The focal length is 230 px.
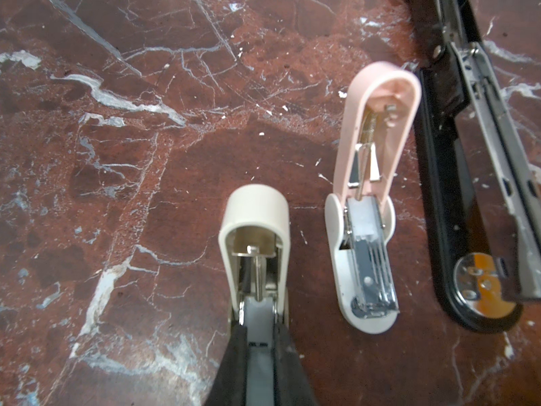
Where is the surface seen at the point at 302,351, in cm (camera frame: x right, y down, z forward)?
(1.6, 7.1, 11.8)

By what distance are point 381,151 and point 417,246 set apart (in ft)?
0.209

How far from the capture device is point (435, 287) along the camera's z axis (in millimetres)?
126

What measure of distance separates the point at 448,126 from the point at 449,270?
0.079 metres

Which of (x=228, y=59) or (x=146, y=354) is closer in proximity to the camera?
(x=146, y=354)

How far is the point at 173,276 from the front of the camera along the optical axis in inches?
5.09

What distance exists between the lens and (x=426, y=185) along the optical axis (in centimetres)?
14.1

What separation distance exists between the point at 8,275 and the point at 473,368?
0.261 m

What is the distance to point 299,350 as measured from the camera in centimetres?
11.8

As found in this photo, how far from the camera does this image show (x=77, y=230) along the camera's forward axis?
138 millimetres

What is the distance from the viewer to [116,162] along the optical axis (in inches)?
6.01

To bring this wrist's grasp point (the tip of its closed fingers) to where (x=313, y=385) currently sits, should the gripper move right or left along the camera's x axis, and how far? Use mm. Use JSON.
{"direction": "right", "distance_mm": 28}

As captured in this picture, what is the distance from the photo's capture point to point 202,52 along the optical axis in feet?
0.599

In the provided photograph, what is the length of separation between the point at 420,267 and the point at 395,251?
14 mm

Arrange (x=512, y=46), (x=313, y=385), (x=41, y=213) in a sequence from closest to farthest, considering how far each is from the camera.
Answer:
1. (x=313, y=385)
2. (x=41, y=213)
3. (x=512, y=46)

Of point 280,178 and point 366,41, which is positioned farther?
point 366,41

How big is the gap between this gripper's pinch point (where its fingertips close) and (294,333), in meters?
0.035

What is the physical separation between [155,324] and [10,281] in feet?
0.315

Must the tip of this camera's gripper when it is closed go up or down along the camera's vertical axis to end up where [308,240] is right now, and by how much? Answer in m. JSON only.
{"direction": "up", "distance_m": 0.030}

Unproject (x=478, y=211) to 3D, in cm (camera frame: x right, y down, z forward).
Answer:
(11.2, 0.5, 13.0)

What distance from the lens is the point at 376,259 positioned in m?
0.115

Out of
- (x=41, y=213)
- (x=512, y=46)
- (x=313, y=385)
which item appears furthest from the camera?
(x=512, y=46)

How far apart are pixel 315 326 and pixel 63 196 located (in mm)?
176

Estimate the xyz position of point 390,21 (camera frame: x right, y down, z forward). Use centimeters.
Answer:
(9.5, -13.5, 18.9)

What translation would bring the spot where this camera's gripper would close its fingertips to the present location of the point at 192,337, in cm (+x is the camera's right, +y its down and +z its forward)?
(-3.5, 1.6, 2.6)

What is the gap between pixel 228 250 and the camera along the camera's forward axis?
0.246 feet

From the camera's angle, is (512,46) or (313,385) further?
(512,46)
